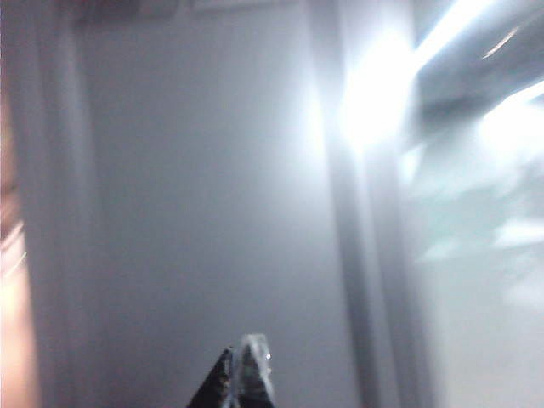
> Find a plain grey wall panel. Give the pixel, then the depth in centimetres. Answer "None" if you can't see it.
196,195, 31.3 centimeters
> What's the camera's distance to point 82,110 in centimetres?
31.3 centimeters
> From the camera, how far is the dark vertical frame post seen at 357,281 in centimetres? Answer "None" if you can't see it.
32.0 centimeters
